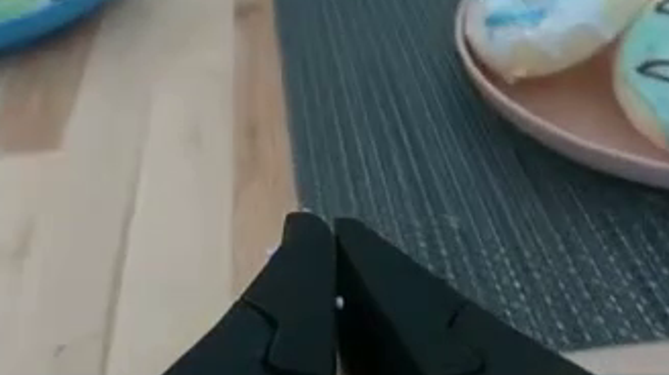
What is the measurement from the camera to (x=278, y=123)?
32.0 centimetres

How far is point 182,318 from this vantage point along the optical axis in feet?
0.789

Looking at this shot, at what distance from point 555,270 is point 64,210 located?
0.662 feet

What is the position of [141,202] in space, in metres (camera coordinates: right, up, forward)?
(-0.085, -0.007, 0.285)

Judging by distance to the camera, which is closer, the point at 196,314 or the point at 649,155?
the point at 196,314

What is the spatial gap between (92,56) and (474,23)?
0.220m

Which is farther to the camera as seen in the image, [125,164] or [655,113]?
[125,164]

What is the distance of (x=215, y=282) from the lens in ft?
0.825

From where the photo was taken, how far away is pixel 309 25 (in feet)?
1.267

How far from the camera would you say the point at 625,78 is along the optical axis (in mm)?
268

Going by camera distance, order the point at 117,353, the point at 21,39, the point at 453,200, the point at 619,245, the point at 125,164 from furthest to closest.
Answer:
the point at 21,39 → the point at 125,164 → the point at 453,200 → the point at 619,245 → the point at 117,353

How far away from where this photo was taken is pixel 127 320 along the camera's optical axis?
9.48 inches

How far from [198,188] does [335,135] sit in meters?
0.068

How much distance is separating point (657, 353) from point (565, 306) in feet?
0.096

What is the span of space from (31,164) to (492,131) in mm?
218

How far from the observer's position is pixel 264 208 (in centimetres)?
27.9

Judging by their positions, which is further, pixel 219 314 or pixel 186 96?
pixel 186 96

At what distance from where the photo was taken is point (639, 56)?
26.6 cm

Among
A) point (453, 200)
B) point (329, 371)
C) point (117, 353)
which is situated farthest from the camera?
point (453, 200)

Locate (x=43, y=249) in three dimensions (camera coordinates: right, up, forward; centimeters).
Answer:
(-12.1, -2.6, 26.8)

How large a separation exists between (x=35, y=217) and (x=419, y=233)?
165mm

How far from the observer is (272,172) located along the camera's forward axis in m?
0.294

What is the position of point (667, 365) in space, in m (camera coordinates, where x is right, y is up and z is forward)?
(0.102, -0.054, 0.219)
